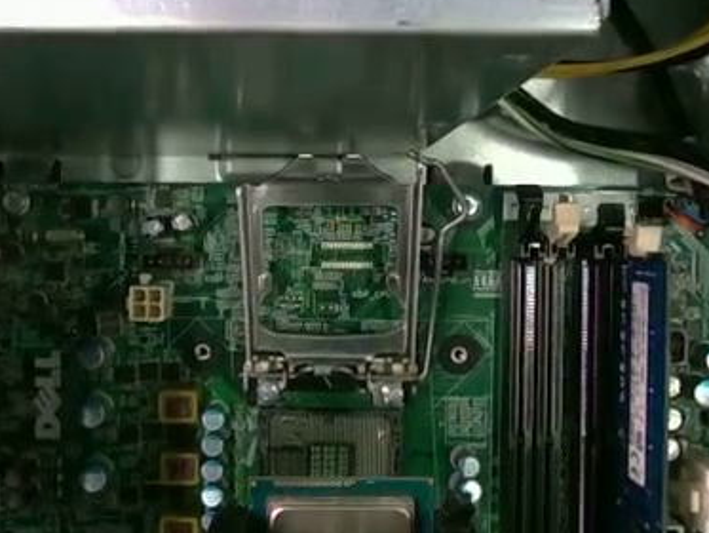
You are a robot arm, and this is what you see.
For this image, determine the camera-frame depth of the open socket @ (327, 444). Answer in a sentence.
The open socket @ (327, 444) lies at roughly 222 millimeters from the camera.
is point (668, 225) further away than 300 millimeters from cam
no
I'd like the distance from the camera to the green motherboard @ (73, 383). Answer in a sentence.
The distance from the camera to the green motherboard @ (73, 383) comes out to 219 millimeters.
